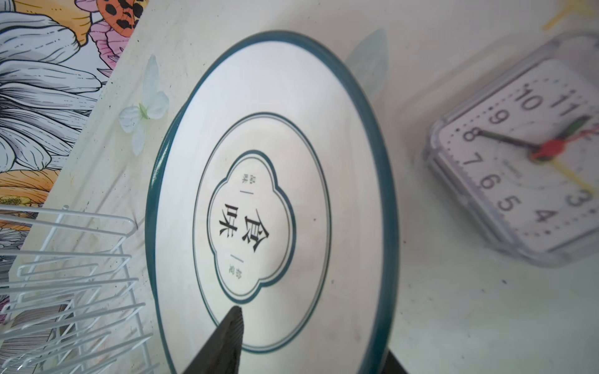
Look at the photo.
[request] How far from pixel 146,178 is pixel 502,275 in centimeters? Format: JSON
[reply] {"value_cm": 31.8}
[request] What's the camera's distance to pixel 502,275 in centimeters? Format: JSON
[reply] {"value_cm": 9.5}
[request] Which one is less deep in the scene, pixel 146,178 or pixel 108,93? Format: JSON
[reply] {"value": "pixel 146,178"}
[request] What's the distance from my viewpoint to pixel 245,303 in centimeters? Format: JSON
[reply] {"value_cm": 14.7}
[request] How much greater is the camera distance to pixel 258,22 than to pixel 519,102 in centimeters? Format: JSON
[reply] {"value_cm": 9.2}
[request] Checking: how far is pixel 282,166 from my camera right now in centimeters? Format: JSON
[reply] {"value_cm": 12.9}
